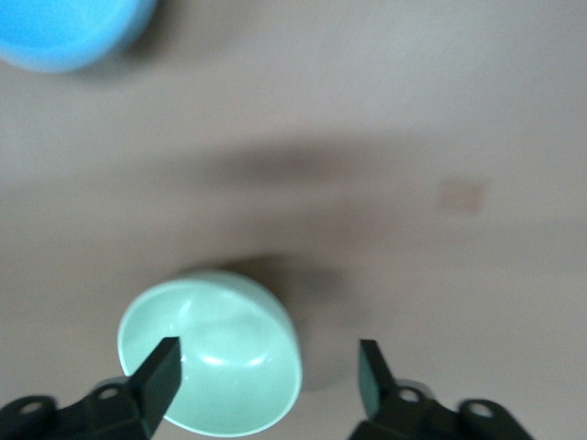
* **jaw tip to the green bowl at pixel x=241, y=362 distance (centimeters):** 13.4
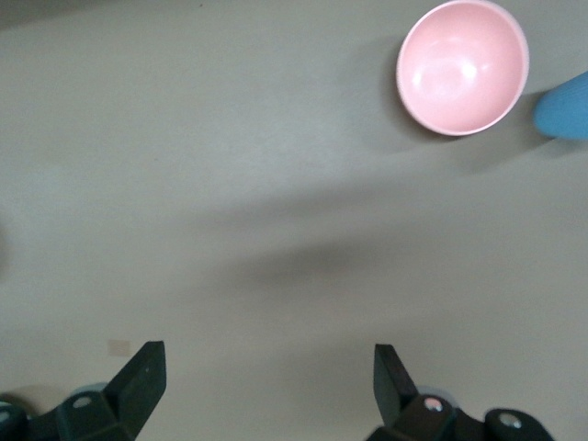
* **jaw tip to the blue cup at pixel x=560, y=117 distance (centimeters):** 40.4
